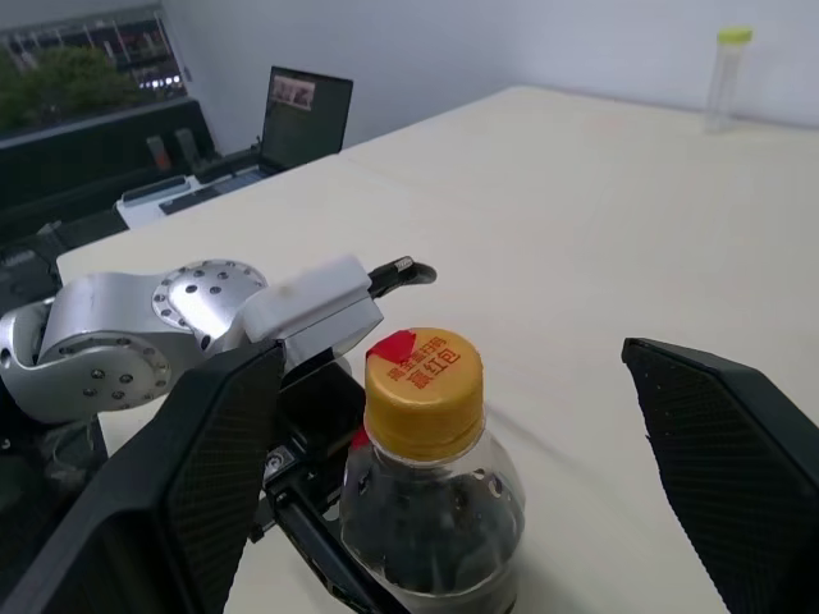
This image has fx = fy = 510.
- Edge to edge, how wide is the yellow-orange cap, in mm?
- about 27 mm
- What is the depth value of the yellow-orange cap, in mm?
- about 112 mm
